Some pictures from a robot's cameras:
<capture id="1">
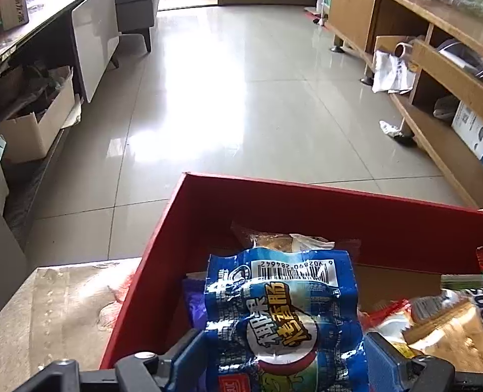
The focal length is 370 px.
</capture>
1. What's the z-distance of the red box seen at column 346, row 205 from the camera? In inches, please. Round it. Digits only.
10
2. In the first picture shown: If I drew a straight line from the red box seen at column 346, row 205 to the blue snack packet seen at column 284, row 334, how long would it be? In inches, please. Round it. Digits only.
6
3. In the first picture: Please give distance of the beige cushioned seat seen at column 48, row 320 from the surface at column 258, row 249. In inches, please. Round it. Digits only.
8
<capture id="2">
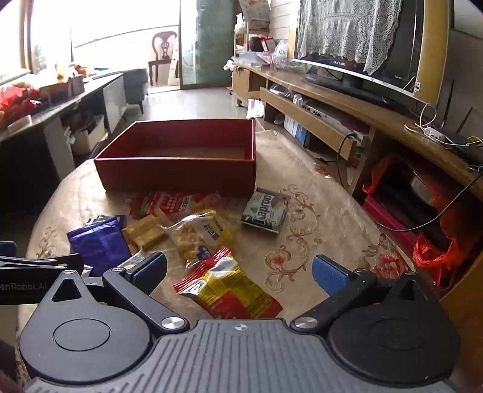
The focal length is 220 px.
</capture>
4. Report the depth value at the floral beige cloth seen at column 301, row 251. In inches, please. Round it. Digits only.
11
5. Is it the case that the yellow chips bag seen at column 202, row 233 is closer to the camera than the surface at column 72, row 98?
yes
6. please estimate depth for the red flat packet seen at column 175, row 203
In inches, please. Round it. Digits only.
13
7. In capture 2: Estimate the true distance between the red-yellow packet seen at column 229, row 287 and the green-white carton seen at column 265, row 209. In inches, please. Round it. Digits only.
5
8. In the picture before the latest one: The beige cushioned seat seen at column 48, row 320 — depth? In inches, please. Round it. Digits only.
10
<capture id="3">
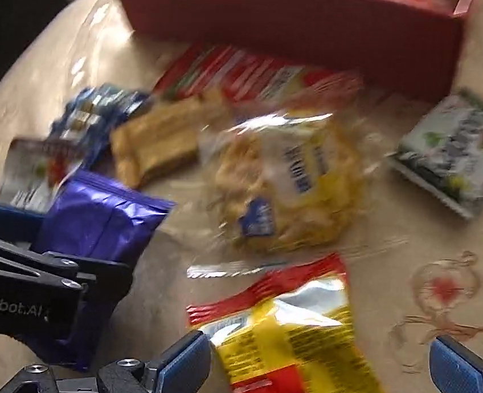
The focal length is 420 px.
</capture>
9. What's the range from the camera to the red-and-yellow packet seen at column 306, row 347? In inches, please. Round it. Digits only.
6
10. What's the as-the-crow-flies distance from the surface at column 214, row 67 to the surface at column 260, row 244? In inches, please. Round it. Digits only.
6
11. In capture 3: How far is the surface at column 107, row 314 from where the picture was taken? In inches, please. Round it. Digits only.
7
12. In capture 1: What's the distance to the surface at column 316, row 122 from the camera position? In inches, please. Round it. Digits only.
40
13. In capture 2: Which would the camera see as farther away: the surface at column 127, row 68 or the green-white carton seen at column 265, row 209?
surface at column 127, row 68
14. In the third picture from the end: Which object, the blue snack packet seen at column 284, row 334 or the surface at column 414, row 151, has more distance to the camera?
surface at column 414, row 151
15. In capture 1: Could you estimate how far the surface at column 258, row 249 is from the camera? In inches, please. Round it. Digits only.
6
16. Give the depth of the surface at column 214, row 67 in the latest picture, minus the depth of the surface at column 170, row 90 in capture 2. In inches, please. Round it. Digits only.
-84
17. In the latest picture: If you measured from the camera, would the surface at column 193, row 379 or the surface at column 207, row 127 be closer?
surface at column 193, row 379
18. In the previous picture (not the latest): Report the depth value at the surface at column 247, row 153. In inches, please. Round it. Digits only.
19
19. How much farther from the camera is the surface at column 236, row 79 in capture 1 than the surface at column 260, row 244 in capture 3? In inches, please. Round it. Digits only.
42
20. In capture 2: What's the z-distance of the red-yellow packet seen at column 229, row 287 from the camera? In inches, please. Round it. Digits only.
9
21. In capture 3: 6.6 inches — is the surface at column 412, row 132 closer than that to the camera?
no
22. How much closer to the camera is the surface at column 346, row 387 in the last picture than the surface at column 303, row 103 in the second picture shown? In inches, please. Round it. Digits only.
22
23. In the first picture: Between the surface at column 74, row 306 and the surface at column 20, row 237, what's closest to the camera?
surface at column 74, row 306
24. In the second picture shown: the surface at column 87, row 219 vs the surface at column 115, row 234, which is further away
surface at column 87, row 219
